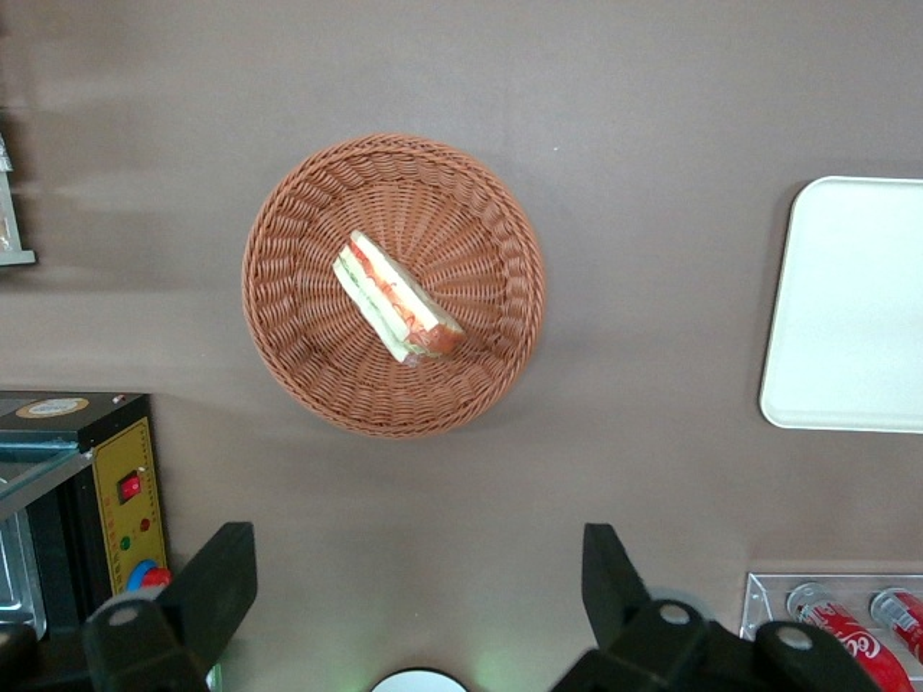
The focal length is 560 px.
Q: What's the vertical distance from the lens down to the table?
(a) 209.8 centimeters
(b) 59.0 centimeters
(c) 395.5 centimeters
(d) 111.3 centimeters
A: b
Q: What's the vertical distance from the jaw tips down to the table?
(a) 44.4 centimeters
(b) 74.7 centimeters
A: a
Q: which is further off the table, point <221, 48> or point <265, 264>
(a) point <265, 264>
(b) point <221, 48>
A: a
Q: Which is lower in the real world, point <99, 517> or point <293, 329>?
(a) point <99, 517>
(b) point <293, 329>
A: b
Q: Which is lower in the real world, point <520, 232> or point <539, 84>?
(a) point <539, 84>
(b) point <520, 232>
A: a
